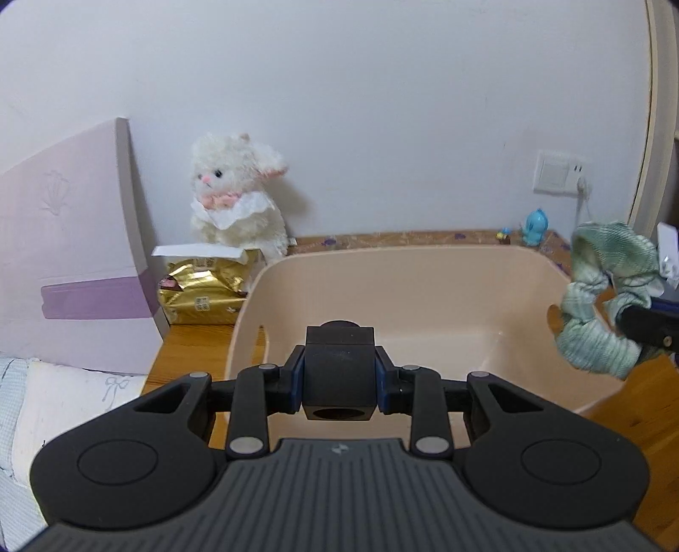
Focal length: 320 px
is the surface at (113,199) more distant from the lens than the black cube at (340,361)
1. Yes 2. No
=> 1. Yes
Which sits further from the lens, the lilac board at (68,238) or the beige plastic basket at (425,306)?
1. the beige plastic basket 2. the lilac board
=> 2. the lilac board
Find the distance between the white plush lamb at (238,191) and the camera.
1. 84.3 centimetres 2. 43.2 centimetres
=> 2. 43.2 centimetres
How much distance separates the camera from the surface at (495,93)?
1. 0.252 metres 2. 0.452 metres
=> 2. 0.452 metres
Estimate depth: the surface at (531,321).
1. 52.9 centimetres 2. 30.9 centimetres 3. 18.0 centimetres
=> 2. 30.9 centimetres
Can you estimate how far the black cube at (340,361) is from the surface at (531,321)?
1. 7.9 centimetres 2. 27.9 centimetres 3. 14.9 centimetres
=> 2. 27.9 centimetres
